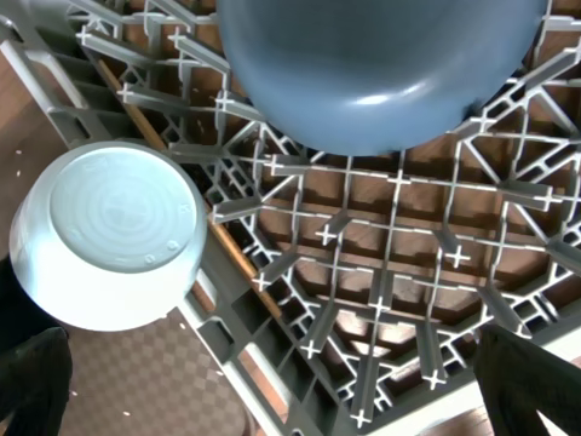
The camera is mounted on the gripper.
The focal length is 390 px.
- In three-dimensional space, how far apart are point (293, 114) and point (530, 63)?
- Somewhere around 168 millimetres.
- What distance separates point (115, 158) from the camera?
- The camera is 229 millimetres from point (115, 158).
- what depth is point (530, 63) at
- Roughly 267 millimetres.
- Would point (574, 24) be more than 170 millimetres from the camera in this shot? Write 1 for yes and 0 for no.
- 1
